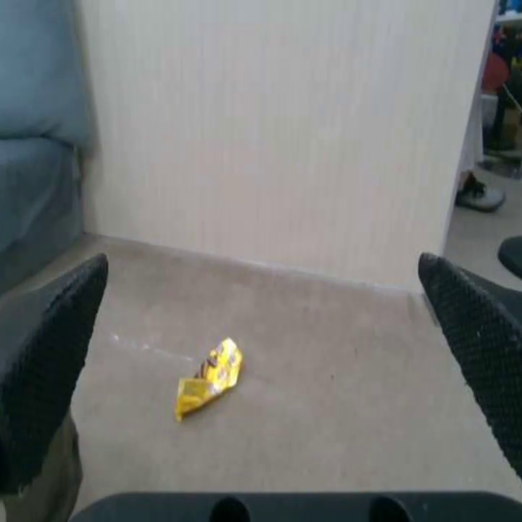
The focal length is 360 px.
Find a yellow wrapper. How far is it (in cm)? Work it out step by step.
Pixel: (217, 374)
Edges: (176, 407), (241, 352)
Span in the image = √((241 - 176)² + (407 - 352)²) = 85 px
Actual span ≈ 18.9 cm
Depth = focal length · actual span / span in the image = 360 · 18.9 / 85 = 80.0 cm
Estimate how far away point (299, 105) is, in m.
1.020
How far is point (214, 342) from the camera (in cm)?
90.6
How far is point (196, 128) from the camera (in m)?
1.130
